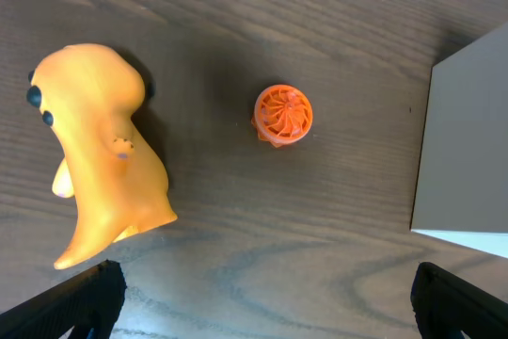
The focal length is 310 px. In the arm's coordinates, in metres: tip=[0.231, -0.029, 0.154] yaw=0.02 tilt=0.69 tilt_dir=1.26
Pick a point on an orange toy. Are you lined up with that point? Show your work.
Orange toy: at (87, 90)
Where the gripper would land if it went straight down: (210, 246)
Offset right in the image: about -0.087 m
Offset up in the image: about 0.100 m
Image right, in the arm's axes = (cos(yaw), sin(yaw)) = (cos(0.02), sin(0.02)) = (1.000, 0.020)
Image up, in the arm's axes = (-sin(yaw), cos(yaw)) = (-0.020, 1.000)
Move = offset right * image right + offset up * image up = -0.087 * (1.000, 0.020) + 0.100 * (-0.020, 1.000) = (-0.089, 0.098) m
New position = tip + move = (0.231, -0.029) + (-0.089, 0.098) = (0.142, 0.069) m
Distance to move = sqrt((-0.089)^2 + 0.098^2) = 0.132 m
Lined up (within 0.02 m)? 0.132 >= 0.02, so no
